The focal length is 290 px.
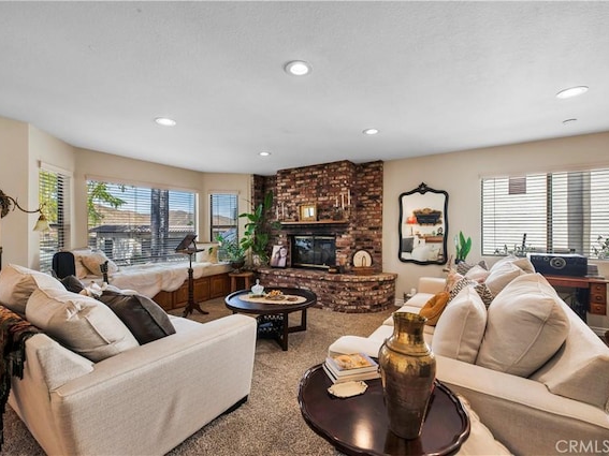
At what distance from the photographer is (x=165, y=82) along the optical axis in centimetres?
220

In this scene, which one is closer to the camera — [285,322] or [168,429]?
[168,429]

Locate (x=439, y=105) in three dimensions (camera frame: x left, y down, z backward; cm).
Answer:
(-123, -111, -262)

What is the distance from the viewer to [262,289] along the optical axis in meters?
3.39

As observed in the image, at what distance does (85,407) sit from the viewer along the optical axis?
46.8 inches

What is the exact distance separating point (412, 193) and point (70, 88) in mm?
4238

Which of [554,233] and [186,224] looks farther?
[186,224]

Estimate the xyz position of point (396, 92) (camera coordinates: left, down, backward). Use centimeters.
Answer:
(-76, -111, -237)

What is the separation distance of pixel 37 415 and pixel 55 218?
312 cm

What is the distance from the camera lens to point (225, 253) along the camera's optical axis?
221 inches

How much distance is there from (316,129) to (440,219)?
2416mm

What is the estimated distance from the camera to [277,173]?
5.58 meters

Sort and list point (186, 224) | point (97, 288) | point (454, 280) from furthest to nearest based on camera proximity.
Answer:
point (186, 224)
point (454, 280)
point (97, 288)

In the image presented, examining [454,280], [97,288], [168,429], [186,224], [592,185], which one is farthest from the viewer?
[186,224]

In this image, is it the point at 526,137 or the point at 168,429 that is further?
the point at 526,137

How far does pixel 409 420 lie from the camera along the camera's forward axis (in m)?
0.95

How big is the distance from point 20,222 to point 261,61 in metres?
3.01

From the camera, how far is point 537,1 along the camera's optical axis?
1.43 meters

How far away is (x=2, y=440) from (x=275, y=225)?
400cm

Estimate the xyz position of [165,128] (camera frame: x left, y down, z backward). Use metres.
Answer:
(1.54, -1.11, -3.22)

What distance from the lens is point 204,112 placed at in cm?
277

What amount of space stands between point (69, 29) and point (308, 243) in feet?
13.8

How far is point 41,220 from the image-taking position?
9.64 feet
